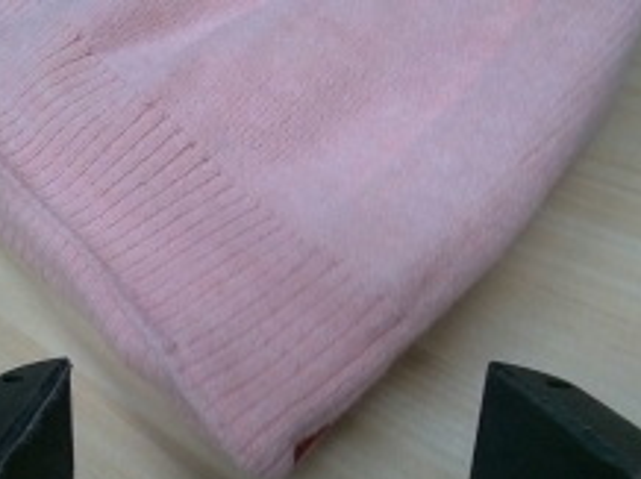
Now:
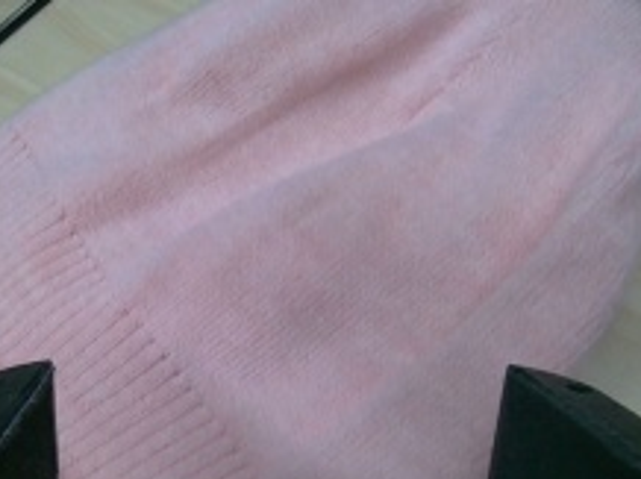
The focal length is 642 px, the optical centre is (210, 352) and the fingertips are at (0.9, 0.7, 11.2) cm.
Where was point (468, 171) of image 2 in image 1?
out of view
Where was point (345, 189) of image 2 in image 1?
out of view
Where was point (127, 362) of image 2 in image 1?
[155, 152]
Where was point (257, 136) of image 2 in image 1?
out of view
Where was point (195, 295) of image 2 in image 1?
[220, 84]
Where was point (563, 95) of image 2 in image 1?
out of view
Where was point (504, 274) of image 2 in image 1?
[525, 21]
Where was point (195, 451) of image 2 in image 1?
[231, 221]
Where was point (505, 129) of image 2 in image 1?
out of view
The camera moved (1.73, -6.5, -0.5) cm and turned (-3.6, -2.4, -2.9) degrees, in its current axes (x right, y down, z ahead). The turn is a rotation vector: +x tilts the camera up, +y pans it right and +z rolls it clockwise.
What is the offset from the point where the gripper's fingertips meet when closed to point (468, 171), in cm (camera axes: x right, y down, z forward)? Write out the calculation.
In image 1: out of view, so can't triangulate
Depth by eye ≈ 15.9 cm
Right of the camera = (x - centre x) · depth / focal length = (468 - 210) · 15.9 / 642 = 6.4 cm
Down from the camera = (y - centre y) · depth / focal length = (171 - 352) · 15.9 / 642 = -4.5 cm
Offset = (right, down, depth) - fingertips = (6.4, -4.5, 15.9) - (0.9, 0.7, 11.2) = (5.5, -5.2, 4.7) cm
If I closed now, would that point be between the fingertips? no
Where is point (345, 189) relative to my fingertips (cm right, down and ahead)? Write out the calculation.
In image 1: out of view, so can't triangulate
Depth by eye ≈ 16.5 cm
Right of the camera = (x - centre x) · depth / focal length = (345 - 210) · 16.5 / 642 = 3.5 cm
Down from the camera = (y - centre y) · depth / focal length = (189 - 352) · 16.5 / 642 = -4.2 cm
Offset = (right, down, depth) - fingertips = (3.5, -4.2, 16.5) - (0.9, 0.7, 11.2) = (2.6, -4.9, 5.3) cm
If I closed now, would that point be between the fingertips? no
